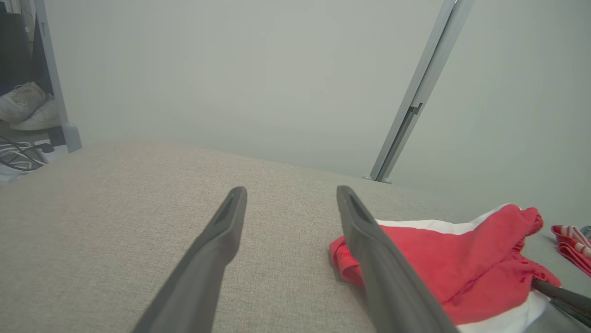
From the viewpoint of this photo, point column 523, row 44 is 0.570 metres away.
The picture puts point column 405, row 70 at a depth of 0.605 metres.
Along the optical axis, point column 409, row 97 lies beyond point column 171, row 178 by 0.331 metres.
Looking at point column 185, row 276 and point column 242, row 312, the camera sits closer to point column 185, row 276.
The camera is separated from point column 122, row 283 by 0.180 metres.
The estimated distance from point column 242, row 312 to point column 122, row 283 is 0.101 metres.
